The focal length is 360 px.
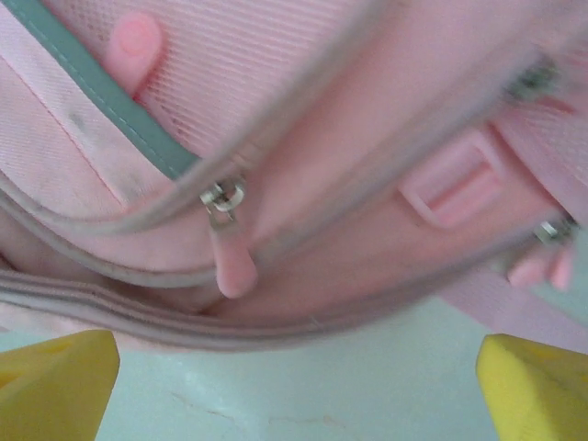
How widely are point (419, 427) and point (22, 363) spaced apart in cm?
17.1

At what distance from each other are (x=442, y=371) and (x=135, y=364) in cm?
15.6

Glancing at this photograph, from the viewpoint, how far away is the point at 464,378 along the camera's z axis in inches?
6.80

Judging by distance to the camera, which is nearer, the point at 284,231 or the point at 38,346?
the point at 38,346

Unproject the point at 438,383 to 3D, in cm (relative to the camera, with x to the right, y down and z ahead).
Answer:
(7.1, 7.9, 17.3)

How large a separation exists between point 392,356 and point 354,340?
0.020 meters

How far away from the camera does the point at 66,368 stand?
7.5cm

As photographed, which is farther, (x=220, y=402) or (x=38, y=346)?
(x=220, y=402)

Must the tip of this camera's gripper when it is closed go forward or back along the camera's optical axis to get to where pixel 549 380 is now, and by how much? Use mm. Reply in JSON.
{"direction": "back", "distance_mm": 25}

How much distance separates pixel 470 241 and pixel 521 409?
83mm

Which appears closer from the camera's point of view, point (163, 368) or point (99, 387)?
point (99, 387)

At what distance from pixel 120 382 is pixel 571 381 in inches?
7.75

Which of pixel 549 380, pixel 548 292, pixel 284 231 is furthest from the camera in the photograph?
pixel 548 292

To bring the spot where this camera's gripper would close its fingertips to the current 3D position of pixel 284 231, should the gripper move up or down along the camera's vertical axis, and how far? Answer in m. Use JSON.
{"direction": "up", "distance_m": 0.030}

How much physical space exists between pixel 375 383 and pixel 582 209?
117mm

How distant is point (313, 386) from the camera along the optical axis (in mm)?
177

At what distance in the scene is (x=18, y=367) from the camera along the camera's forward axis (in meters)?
0.071

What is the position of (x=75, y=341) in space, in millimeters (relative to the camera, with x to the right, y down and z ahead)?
(-50, 28, 83)

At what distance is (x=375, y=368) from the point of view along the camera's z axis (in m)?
0.174

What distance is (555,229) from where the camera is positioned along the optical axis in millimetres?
149

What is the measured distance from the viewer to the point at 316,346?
0.175 m

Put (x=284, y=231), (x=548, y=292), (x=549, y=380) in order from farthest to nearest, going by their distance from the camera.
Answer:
(x=548, y=292) > (x=284, y=231) > (x=549, y=380)

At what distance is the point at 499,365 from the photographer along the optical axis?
85 mm

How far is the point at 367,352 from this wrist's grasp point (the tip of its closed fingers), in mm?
92

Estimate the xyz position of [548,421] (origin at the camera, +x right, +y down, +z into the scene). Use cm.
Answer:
(5.0, 3.9, 7.0)

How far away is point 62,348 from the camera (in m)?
0.079

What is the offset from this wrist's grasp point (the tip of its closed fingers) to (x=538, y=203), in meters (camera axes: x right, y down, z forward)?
(0.097, -0.040, 0.049)
